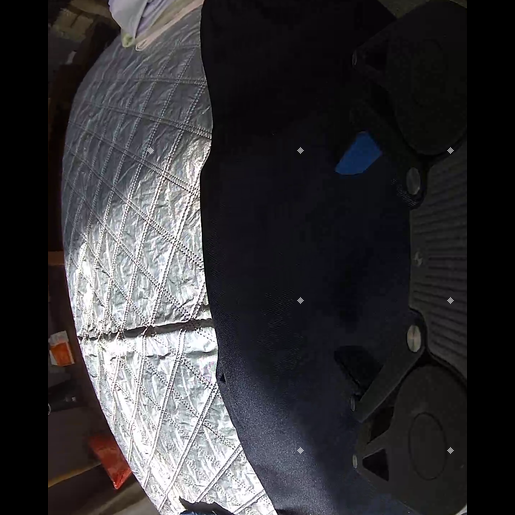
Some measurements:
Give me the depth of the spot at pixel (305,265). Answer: roughly 0.152m
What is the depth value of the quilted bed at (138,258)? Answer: roughly 0.272m
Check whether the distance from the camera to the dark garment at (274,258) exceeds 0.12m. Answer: yes
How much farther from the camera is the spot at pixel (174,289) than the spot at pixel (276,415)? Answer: roughly 0.066m
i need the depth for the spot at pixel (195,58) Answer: roughly 0.228m
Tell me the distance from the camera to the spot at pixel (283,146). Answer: roughly 0.154m
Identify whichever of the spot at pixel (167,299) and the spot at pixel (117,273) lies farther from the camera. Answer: the spot at pixel (117,273)
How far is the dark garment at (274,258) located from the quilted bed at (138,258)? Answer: roughly 0.180m
